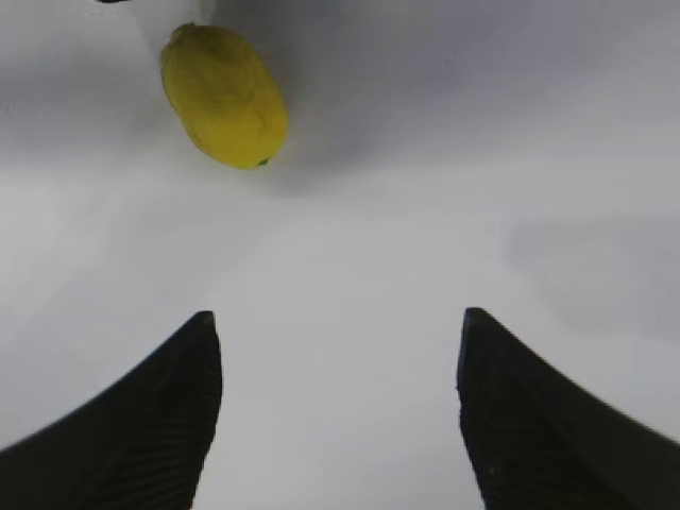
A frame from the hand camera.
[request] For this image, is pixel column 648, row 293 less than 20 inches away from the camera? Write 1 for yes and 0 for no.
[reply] 1
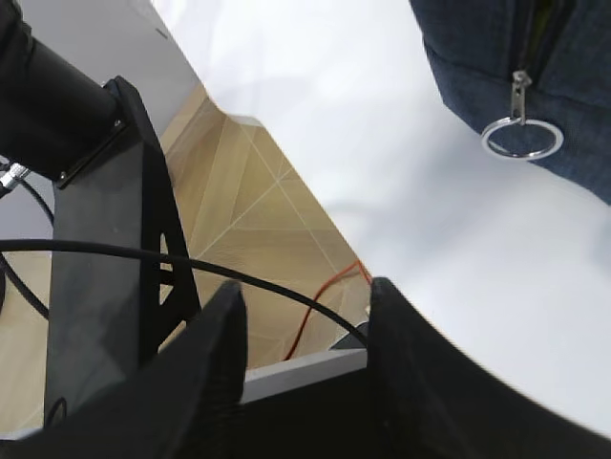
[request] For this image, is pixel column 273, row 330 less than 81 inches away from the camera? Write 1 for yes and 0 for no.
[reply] 1
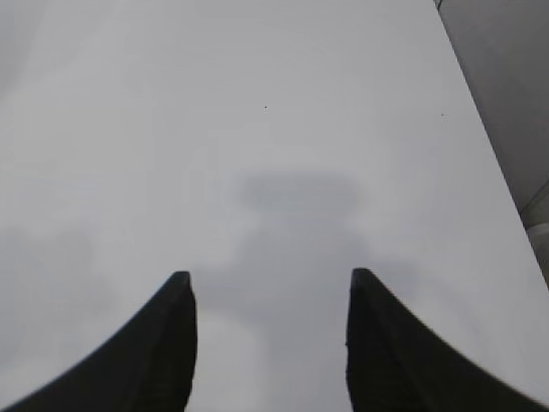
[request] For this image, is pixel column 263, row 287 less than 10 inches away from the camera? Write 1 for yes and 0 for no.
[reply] 0
